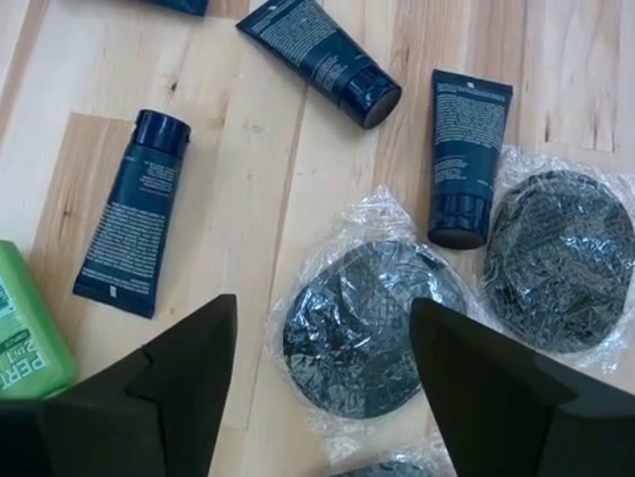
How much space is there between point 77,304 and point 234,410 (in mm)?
100

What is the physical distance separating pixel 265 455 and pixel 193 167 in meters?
0.156

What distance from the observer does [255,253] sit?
23.0cm

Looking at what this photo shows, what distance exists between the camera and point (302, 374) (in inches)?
8.29

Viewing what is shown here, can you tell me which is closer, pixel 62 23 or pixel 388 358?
pixel 388 358

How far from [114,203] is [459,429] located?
18.9 cm

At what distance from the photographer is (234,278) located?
0.227 m

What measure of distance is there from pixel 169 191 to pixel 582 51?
251 mm

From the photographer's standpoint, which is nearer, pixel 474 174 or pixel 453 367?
pixel 453 367

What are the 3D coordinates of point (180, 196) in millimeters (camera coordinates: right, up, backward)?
(-76, 23, -233)

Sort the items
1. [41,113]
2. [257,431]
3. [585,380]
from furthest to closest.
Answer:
[41,113]
[257,431]
[585,380]

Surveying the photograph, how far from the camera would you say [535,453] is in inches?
2.51

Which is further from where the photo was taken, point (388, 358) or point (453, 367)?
point (388, 358)

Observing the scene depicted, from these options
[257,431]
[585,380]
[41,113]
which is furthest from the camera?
[41,113]

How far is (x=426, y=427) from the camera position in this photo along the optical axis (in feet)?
0.717

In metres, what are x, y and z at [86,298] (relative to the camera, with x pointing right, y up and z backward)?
(-0.123, -0.032, -0.220)

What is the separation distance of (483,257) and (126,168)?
0.622 feet

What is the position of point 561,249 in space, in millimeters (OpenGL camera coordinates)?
(125, -6, -230)

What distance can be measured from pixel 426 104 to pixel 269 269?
5.15 inches

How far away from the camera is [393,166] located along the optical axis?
9.60 inches

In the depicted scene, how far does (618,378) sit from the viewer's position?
23.0 centimetres

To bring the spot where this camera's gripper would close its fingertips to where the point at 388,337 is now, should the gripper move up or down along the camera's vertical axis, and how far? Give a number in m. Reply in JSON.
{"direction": "down", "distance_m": 0.029}

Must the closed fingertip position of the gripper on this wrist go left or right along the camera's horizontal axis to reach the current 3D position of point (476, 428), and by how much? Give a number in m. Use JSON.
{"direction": "right", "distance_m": 0.026}

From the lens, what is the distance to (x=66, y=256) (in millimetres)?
223

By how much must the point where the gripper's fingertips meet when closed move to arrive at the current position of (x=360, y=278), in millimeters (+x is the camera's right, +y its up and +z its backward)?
(19, -1, -111)

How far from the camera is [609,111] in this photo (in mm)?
258

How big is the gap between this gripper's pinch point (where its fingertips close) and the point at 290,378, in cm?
11.4
